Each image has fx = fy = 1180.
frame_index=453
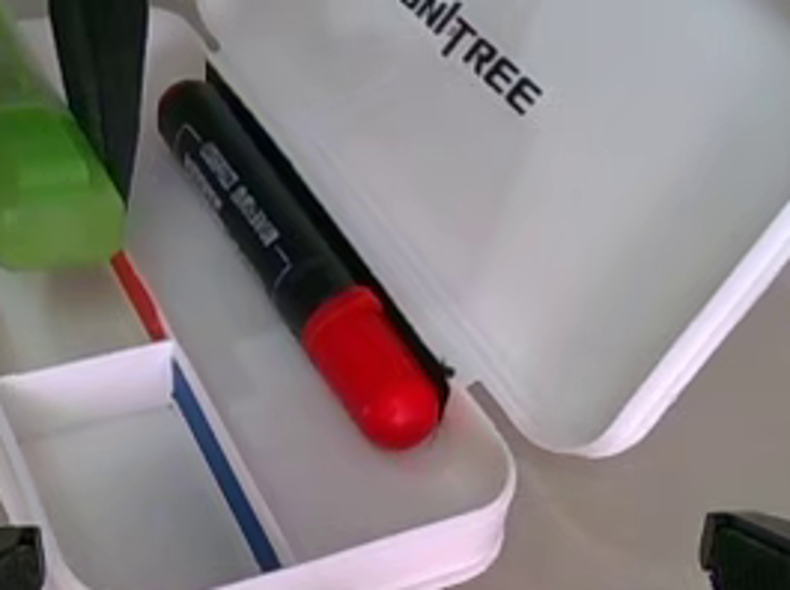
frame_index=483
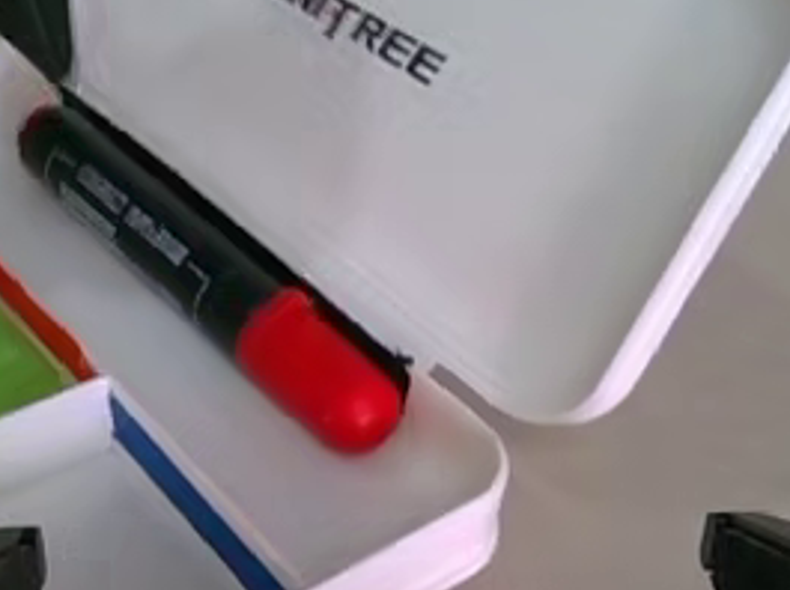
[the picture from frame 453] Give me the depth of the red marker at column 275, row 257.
25.3 centimeters
